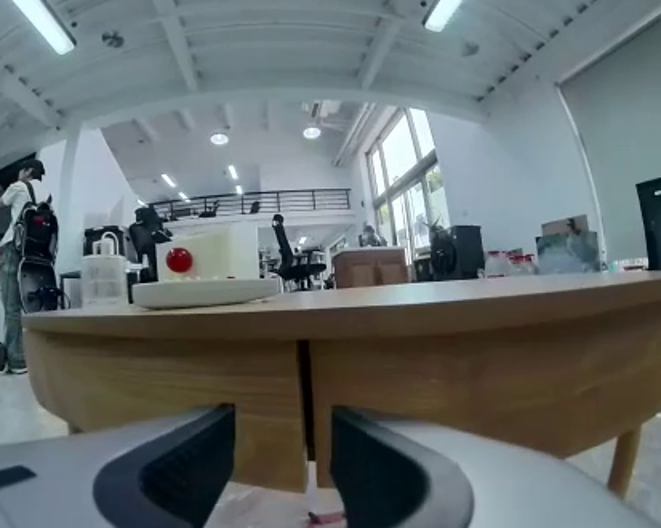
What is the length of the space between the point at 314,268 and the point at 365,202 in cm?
416.9

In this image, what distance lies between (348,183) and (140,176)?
566.7 centimetres

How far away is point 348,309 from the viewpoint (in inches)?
4.68

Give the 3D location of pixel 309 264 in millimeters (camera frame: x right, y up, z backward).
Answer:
(-261, -9, -3085)

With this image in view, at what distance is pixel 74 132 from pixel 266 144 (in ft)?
15.35

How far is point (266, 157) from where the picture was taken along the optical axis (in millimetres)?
5930

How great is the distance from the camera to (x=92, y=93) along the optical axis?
5.455 ft

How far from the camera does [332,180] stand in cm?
642.0

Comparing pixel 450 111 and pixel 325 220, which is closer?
pixel 450 111

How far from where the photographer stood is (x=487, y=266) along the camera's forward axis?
2.77 metres

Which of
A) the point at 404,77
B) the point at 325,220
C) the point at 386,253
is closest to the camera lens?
the point at 386,253

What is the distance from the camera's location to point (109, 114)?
1.85 meters

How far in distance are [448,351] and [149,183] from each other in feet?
23.84

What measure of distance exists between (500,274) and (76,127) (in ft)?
17.29

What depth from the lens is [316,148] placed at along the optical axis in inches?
247.38

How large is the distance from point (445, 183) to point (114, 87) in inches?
204.21

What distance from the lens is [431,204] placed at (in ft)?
17.34

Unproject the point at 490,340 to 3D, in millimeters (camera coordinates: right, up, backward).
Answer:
(94, -42, -129)

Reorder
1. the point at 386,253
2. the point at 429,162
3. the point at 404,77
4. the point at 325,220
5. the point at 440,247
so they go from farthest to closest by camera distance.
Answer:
the point at 325,220, the point at 429,162, the point at 440,247, the point at 404,77, the point at 386,253

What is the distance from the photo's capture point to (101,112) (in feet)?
5.96

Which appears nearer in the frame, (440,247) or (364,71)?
(364,71)

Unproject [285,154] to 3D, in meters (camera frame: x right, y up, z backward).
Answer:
(-1.098, 2.913, -6.054)
